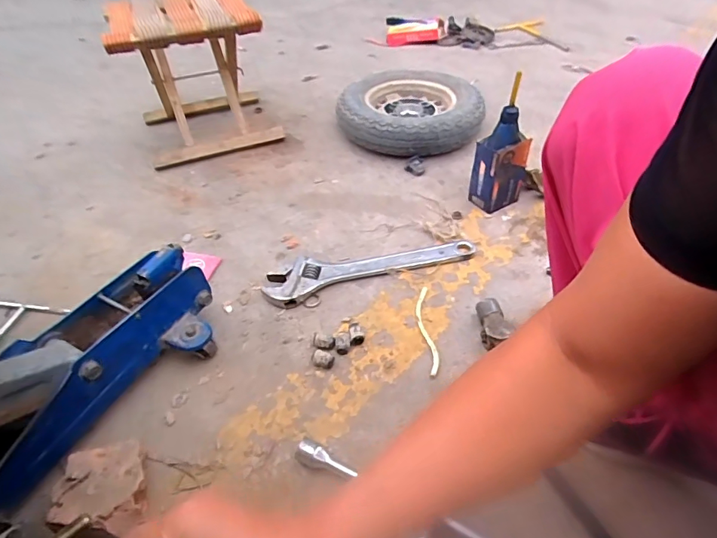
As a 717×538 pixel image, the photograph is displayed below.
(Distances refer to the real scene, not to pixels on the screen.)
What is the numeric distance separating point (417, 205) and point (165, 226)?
0.49m

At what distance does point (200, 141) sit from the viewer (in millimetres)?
1079

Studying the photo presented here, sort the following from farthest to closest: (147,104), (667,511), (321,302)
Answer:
1. (147,104)
2. (321,302)
3. (667,511)

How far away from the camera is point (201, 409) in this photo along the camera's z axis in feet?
2.04

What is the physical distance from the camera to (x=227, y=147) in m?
1.06

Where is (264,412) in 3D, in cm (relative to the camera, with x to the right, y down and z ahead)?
(-12.6, 19.3, 61.6)

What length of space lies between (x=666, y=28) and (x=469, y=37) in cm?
77.2

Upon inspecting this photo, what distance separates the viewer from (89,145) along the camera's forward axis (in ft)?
3.72

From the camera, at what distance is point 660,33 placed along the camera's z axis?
1.65 metres

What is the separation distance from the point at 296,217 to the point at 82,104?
79.1cm

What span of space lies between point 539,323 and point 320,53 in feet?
4.67

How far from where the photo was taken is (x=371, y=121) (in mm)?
979

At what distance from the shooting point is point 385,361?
65.7cm

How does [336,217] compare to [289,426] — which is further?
[336,217]

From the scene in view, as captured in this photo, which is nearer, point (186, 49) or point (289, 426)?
point (289, 426)

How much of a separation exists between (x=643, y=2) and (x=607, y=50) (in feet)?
1.52

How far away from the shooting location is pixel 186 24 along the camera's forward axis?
2.900 feet

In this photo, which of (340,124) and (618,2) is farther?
(618,2)

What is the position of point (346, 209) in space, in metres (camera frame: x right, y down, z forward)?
(-0.023, -0.118, 0.906)

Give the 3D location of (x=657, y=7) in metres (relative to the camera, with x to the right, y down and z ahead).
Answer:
(1.093, -0.956, 1.673)

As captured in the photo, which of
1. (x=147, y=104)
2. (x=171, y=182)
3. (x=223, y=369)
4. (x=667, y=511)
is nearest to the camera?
(x=667, y=511)

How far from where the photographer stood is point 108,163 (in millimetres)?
1078

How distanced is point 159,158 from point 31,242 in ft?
1.02
